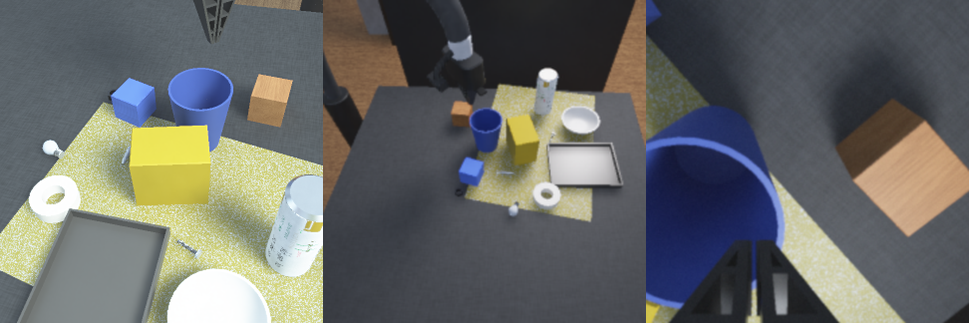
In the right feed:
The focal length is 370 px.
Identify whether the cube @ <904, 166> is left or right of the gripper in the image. right
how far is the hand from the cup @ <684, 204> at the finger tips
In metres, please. 0.133 metres
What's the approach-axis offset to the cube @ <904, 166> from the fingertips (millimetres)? 97 millimetres
